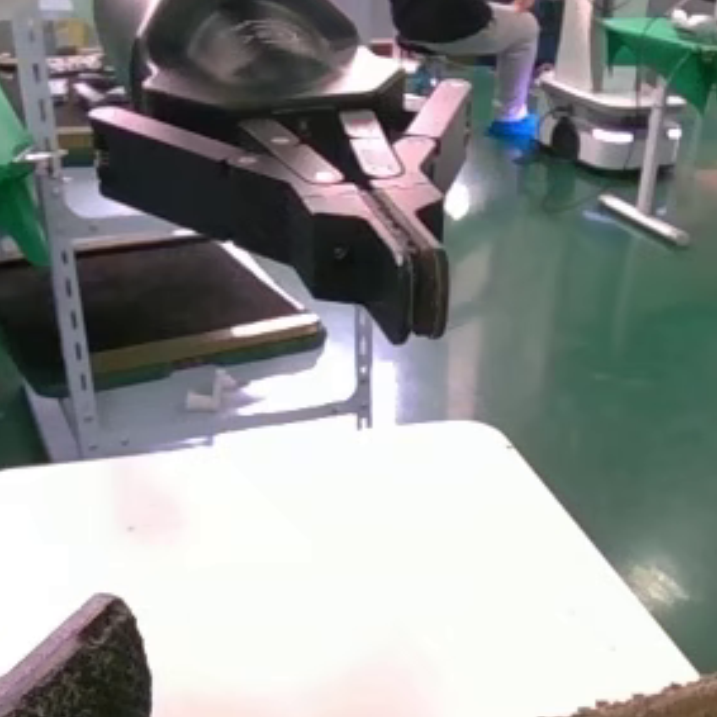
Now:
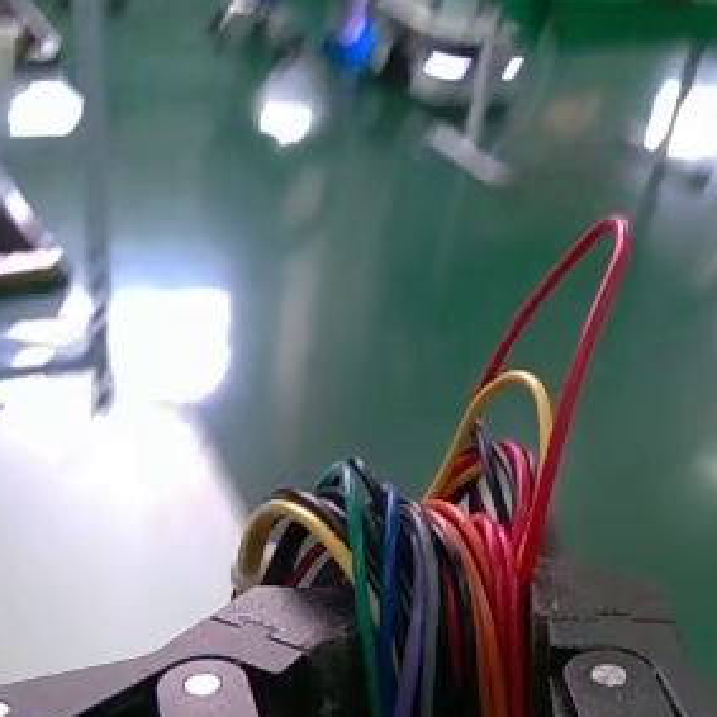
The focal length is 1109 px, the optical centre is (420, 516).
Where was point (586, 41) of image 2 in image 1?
out of view
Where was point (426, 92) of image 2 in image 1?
[599, 157]
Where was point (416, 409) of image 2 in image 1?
[623, 446]
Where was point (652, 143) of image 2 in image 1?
out of view
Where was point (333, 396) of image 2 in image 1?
[544, 438]
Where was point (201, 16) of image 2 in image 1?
hidden
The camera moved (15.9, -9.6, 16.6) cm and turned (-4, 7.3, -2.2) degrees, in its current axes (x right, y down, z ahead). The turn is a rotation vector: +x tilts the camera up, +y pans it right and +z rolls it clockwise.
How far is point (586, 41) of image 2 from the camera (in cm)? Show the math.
In image 1: out of view, so can't triangulate
Depth by eye ≈ 327.6 cm
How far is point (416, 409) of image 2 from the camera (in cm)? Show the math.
In image 1: (623, 446)
Lens distortion: small
Without the rotation = (623, 446) rotated by (4, -7.3, 2.2) degrees = (484, 374)
Shift in x = 484 - 416 = 68 px
Pixels from centre = 484 - 420 = 64 px
Depth = (focal length · move right - pixels from centre · move ahead) / shift = (1109 · 15.9 - 64 · 16.6) / 68 = (17633.1 - 1062.4) / 68 = 16570.7 / 68 = 243.7 cm
